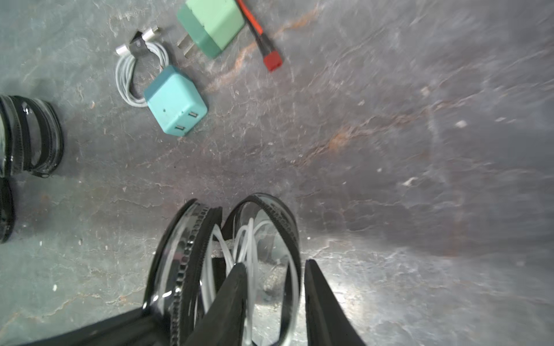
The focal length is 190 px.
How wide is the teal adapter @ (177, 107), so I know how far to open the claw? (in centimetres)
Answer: ~4.4 centimeters.
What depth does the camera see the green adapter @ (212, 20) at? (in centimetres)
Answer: ~16.0 centimeters.
